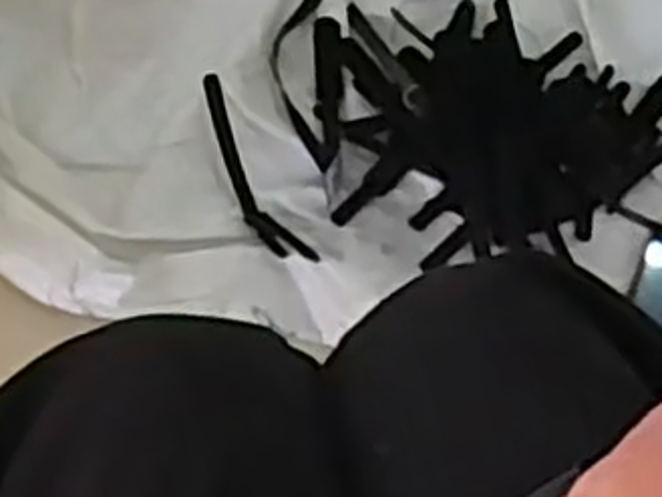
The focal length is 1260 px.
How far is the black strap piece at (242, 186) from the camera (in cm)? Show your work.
Edges: (205, 75), (309, 260)
Actual span ≈ 13.3 cm
Span in the image = √((309 − 205)² + (260 − 75)²) = 212 px
Depth = focal length × actual span ÷ span in the image = 1260 × 13.3 ÷ 212 = 79.0 cm
